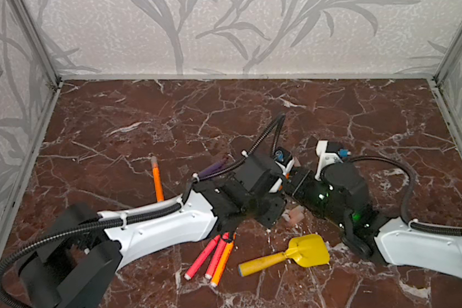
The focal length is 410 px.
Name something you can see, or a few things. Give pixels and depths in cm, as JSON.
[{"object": "yellow toy shovel", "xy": [309, 250], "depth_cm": 89.8}]
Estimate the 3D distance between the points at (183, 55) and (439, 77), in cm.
79.4
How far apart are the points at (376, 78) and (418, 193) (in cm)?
38.6
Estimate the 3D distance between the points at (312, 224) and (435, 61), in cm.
67.3
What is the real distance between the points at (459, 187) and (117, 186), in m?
0.85
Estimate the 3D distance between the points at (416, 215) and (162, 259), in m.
0.59
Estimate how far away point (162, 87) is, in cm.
122.1
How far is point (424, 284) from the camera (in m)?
0.86
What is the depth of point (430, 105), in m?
1.18
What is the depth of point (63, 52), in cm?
119.9
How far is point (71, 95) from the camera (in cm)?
120.6
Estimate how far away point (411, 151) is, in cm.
107.3
